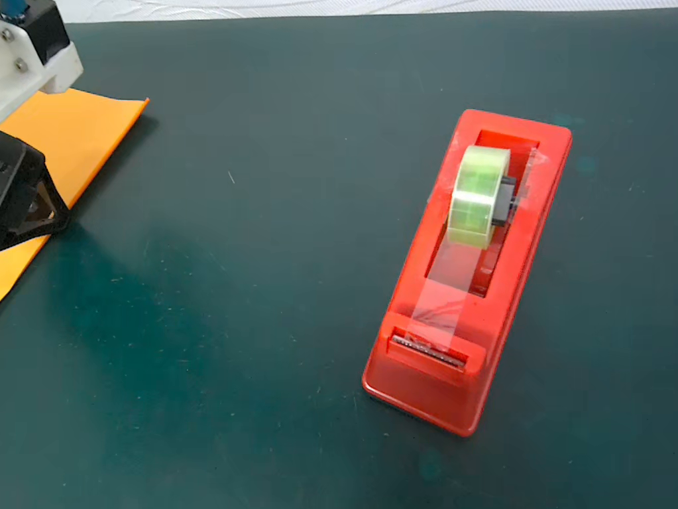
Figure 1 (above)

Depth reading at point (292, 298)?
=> about 287mm
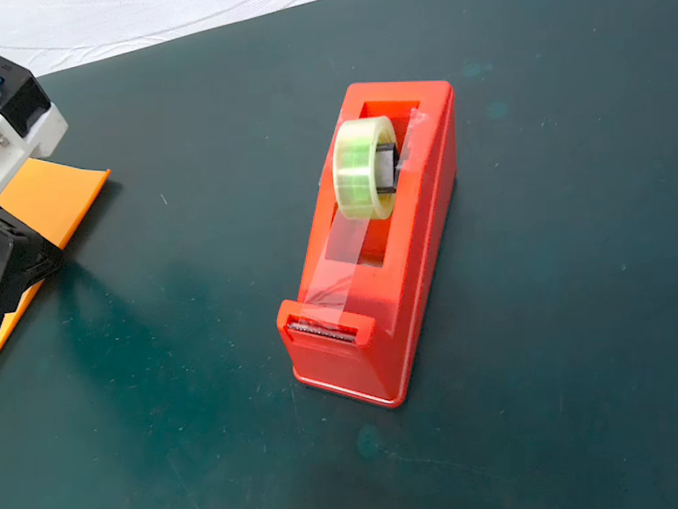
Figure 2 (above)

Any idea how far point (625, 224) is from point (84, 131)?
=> about 451mm
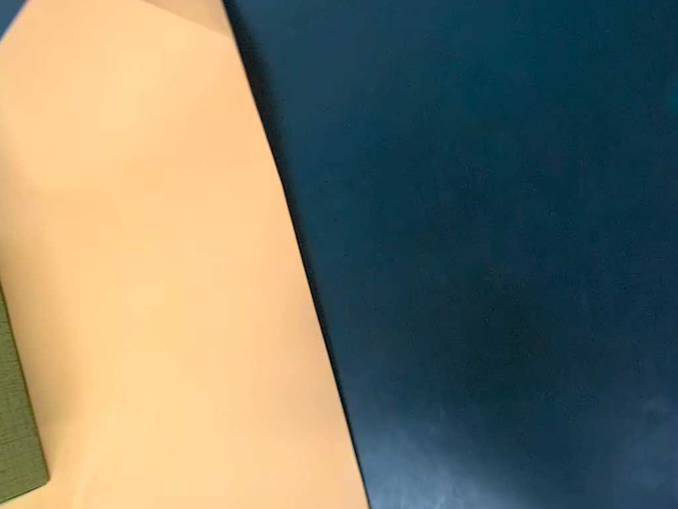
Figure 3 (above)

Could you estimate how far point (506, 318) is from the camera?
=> about 139mm
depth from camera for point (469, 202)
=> about 145mm
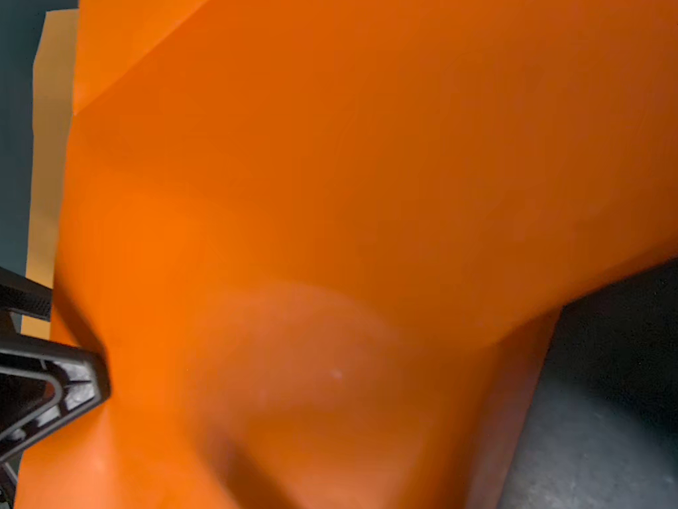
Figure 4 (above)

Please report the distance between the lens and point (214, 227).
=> about 110mm
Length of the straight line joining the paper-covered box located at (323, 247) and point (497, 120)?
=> about 40mm
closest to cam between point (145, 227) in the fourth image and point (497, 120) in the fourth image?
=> point (497, 120) in the fourth image
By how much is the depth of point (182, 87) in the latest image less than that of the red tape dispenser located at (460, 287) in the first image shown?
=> 108mm
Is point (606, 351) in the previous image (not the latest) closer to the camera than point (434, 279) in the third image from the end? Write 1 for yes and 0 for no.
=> 1
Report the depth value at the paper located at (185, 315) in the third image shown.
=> about 172mm
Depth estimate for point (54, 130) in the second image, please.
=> about 277mm
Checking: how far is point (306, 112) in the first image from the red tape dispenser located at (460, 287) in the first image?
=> about 225mm
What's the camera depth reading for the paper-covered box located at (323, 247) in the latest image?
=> about 98mm
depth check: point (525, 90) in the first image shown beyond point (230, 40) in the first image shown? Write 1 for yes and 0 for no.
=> 0
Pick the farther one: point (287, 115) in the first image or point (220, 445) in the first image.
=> point (287, 115) in the first image
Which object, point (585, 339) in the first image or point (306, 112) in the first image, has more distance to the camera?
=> point (306, 112) in the first image
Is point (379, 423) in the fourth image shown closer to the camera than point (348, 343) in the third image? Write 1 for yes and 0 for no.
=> 1
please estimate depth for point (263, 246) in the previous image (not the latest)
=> about 165mm
